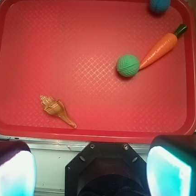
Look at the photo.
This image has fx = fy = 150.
Need depth of the red tray at (x=85, y=11) from the camera. Measure in m. Format: JSON -> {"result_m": 0.311}
From where this photo was taken, how far away is the toy carrot at (x=158, y=52) (m)? Format: JSON -> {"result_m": 0.283}
What gripper opening do I need for the mint-green ball at (x=128, y=66) (m)? Format: JSON -> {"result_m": 0.041}
